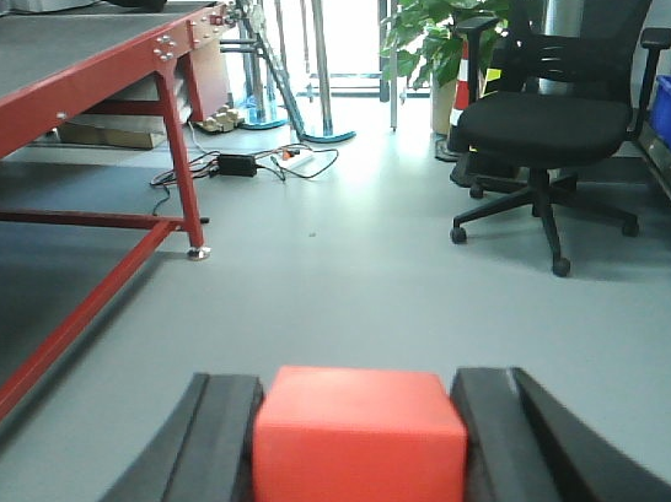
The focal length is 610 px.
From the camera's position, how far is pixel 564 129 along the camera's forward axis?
5.760 ft

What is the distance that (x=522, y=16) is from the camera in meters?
2.039

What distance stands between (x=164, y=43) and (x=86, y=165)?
4.422 feet

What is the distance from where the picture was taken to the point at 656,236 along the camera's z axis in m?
2.027

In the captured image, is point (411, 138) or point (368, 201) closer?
point (368, 201)

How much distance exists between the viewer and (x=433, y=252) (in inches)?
80.32

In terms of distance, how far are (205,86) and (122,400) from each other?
3.589 ft

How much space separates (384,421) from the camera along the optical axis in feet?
0.284

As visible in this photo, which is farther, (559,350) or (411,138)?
(411,138)

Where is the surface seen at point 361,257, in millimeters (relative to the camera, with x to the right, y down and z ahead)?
(89, 20, 2049)

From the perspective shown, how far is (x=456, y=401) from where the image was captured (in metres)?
0.095

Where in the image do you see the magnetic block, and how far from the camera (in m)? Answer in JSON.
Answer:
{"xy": [359, 464], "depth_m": 0.086}

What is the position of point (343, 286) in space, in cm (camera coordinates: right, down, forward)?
(2.5, 11.1, 190.1)

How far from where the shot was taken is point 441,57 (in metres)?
2.613

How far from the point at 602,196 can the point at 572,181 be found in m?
0.132

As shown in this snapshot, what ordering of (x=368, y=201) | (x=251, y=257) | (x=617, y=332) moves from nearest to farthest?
1. (x=617, y=332)
2. (x=251, y=257)
3. (x=368, y=201)

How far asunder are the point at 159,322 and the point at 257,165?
1074mm

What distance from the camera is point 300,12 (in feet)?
10.784
